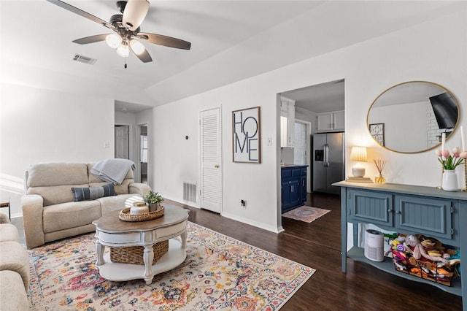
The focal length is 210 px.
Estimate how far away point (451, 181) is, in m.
1.720
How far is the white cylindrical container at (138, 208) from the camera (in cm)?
217.4
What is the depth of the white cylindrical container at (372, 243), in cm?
206.2
